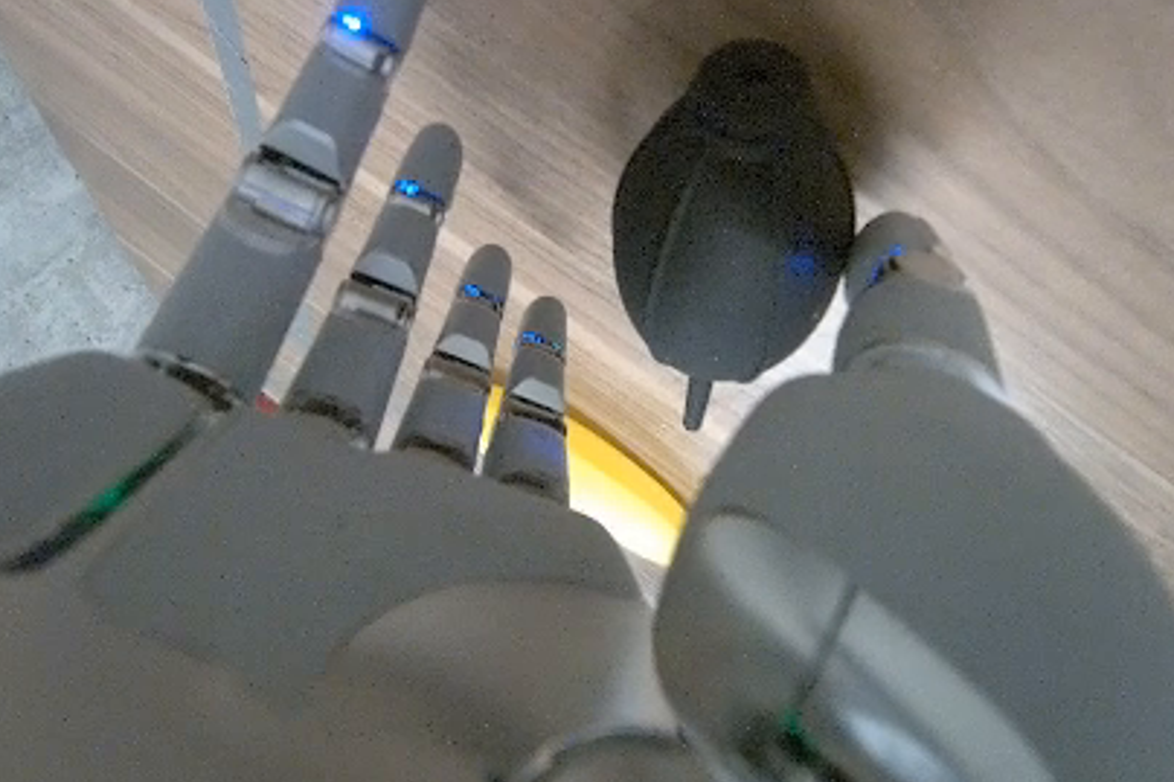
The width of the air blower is 0.050 m.
